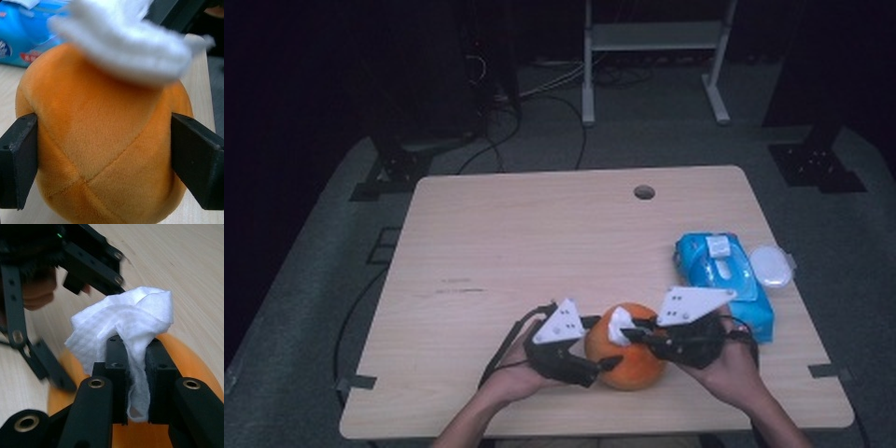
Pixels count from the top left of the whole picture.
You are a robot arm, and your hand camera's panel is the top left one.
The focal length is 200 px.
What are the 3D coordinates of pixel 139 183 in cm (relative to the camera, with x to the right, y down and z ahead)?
(1.0, 2.7, 7.8)

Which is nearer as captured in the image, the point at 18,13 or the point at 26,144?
the point at 26,144

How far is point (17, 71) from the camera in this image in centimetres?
29.1

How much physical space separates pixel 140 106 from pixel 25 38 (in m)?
0.24

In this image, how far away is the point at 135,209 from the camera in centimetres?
7.7

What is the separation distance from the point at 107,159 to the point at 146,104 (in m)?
0.03

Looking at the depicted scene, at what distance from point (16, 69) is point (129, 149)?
278mm

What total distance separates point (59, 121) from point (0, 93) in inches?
8.71

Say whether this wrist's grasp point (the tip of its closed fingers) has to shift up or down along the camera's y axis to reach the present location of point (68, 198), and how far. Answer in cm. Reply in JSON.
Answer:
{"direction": "down", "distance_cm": 2.7}

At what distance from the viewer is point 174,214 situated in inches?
6.85

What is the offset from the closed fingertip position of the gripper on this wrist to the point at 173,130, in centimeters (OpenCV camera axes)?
(3.1, 0.0, -2.3)

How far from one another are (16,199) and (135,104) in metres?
0.06

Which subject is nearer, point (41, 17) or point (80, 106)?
point (80, 106)

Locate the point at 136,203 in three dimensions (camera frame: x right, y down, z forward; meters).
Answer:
(0.009, 0.034, 0.077)

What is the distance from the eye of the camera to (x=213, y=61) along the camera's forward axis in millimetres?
1613

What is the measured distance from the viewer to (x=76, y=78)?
0.266ft

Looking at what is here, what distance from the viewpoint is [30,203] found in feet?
0.54

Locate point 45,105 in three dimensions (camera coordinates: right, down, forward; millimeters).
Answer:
(-28, -2, 81)

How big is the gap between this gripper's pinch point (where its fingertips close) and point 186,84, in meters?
0.22

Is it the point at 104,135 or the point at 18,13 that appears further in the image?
the point at 18,13

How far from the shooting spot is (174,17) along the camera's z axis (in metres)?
0.08

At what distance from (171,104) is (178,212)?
121mm

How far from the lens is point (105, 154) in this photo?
0.07 meters

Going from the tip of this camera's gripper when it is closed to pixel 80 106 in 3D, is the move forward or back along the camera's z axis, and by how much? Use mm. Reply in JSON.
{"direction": "back", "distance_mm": 36}

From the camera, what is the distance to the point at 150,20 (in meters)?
0.08
